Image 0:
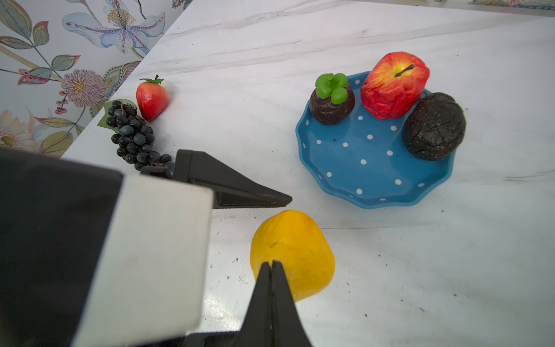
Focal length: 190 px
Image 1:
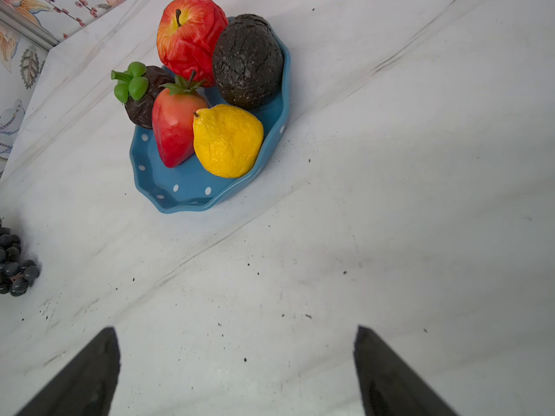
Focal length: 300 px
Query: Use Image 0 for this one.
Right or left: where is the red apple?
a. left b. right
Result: b. right
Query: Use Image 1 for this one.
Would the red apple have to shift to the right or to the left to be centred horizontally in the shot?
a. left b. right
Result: b. right
